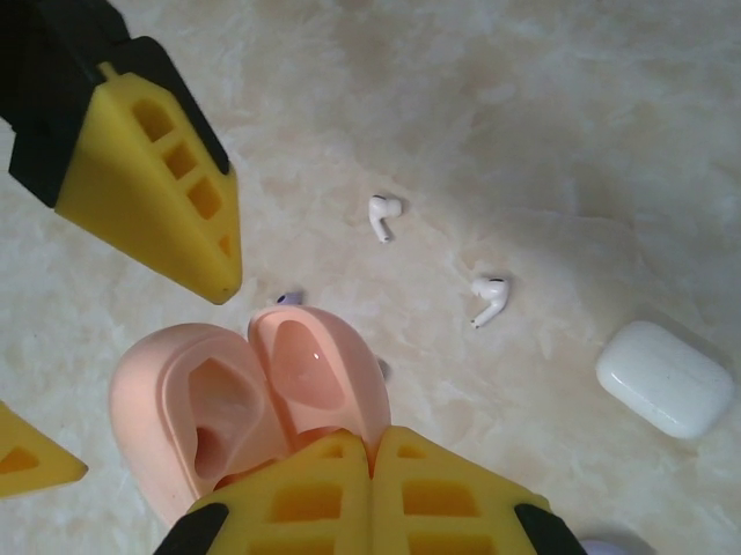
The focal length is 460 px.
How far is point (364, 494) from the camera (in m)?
0.066
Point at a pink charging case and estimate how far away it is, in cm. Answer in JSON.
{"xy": [221, 406], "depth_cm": 8.1}
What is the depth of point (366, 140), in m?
0.332
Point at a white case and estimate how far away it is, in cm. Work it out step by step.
Pixel: (665, 378)
Endpoints: (640, 416), (688, 344)
Apparent span = sqrt((688 - 640)^2 + (416 - 344)^2) = 87 px
Real span: about 4.4 cm
Depth = focal length * real span / apparent span = 460 * 4.4 / 87 = 23.3 cm
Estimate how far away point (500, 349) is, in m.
0.271
